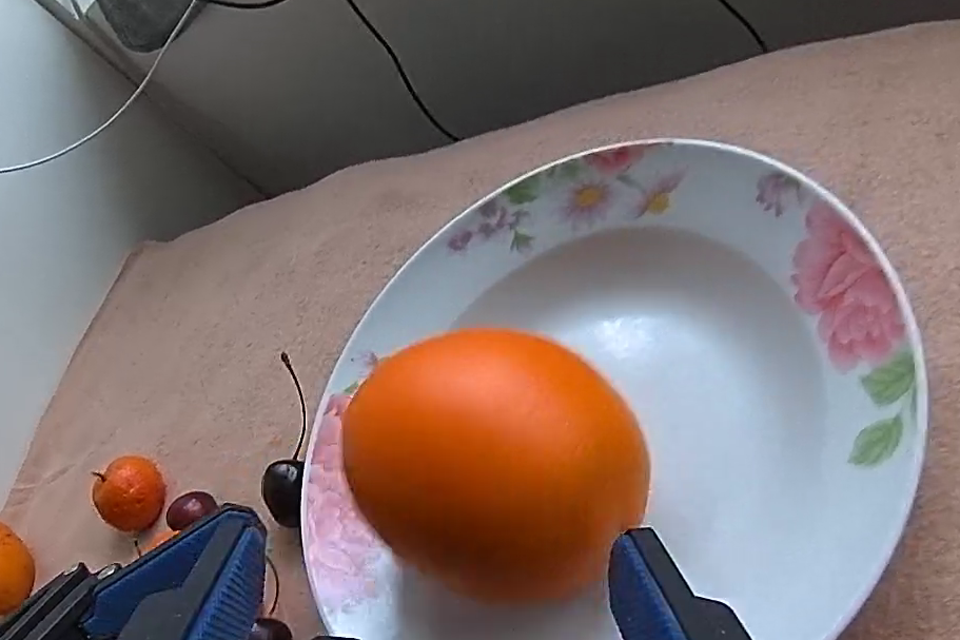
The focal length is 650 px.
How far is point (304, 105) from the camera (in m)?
0.511
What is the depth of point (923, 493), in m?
0.120
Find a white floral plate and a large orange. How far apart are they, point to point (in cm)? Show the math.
White floral plate: at (716, 282), depth ≈ 17.1 cm
Large orange: at (492, 458), depth ≈ 12.6 cm
Difference in the image plane ≈ 8.1 cm
Depth difference = 17.1 − 12.6 = 4.5 cm
Total distance = √(difference in the image plane² + depth difference²) = √(8.1² + 4.5²) = 9.3 cm
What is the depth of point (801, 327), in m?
0.145
